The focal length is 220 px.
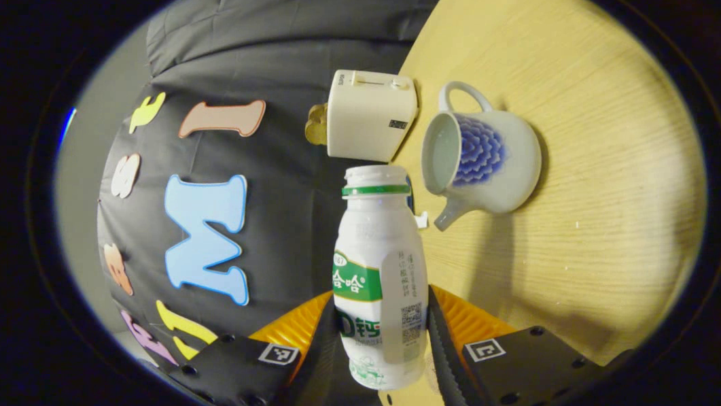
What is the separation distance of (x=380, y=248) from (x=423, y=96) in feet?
1.21

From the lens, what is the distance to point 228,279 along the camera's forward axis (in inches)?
18.64

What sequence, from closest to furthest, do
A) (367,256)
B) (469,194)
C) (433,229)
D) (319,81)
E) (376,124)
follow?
(367,256), (469,194), (433,229), (376,124), (319,81)

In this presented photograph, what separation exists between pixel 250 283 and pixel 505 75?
2.166 ft

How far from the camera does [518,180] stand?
111mm

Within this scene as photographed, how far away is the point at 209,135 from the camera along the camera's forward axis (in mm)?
552

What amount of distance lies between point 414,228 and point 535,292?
109 mm

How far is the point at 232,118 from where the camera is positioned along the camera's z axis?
1.880 feet

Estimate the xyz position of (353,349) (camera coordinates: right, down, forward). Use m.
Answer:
(-0.006, 0.099, 0.102)

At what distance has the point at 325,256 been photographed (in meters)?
0.53

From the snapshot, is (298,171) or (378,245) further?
(298,171)

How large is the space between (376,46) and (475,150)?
2.145 ft

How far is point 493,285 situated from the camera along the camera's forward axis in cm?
15.2

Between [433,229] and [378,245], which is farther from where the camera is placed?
[433,229]

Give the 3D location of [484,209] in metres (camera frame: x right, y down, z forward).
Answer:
(0.088, 0.005, 0.136)

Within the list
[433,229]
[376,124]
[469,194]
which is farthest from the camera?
[376,124]

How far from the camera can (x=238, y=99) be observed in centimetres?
59.3

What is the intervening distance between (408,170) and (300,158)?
30.8cm

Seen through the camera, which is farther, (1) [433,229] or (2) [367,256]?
(1) [433,229]

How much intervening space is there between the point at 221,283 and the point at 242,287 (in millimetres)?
66

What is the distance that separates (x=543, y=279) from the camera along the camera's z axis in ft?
0.32

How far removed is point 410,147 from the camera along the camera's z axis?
1.389ft

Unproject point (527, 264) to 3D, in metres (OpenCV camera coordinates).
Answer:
(0.120, 0.053, 0.117)
